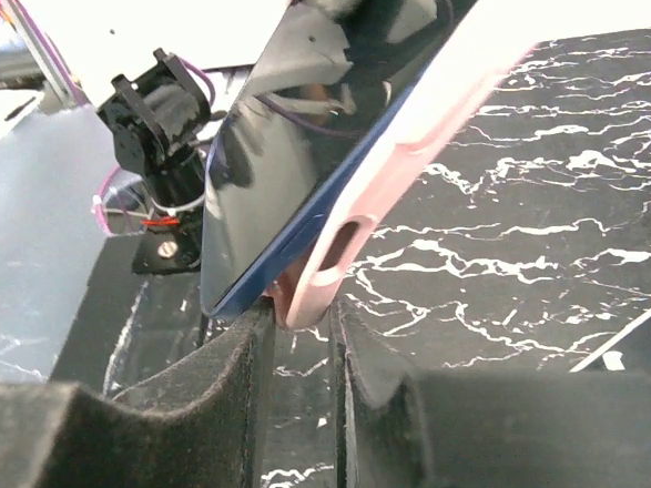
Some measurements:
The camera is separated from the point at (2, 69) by 32 inches.
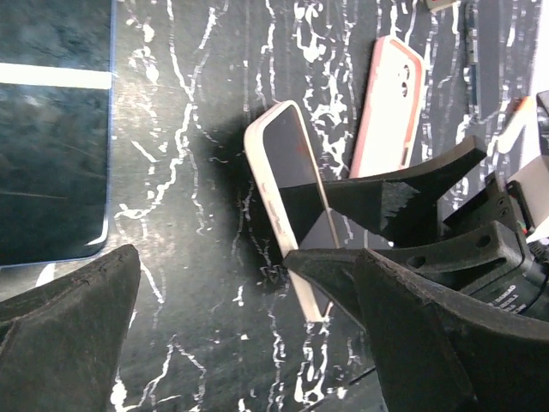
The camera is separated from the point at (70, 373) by 3 inches.
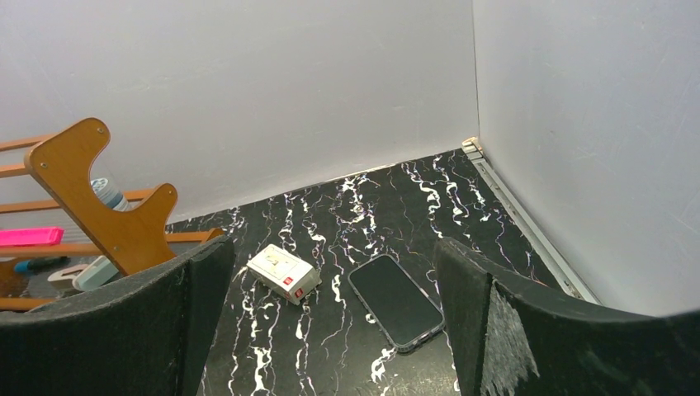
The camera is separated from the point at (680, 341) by 2 inches.
